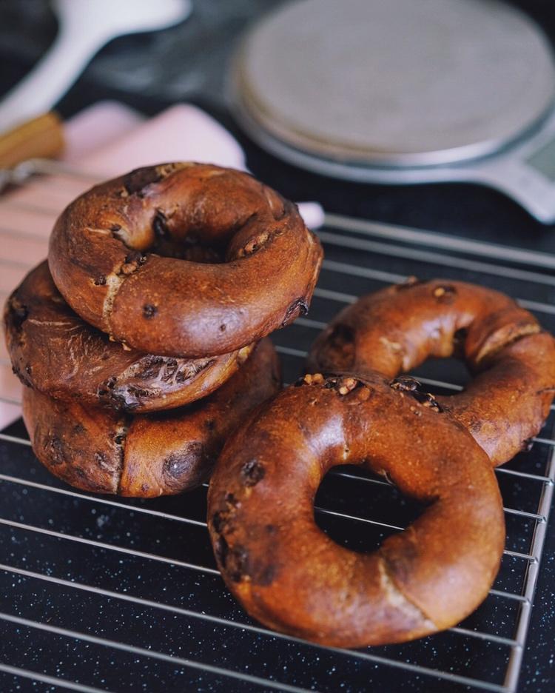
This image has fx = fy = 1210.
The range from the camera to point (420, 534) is 393 mm.
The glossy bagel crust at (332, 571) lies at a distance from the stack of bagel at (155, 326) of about 100 mm.
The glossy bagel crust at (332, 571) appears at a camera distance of 386 mm.
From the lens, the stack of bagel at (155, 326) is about 404 mm away.
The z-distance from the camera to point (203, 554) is 457 mm.
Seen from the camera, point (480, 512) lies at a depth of 397 mm.
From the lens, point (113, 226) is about 433 mm away.
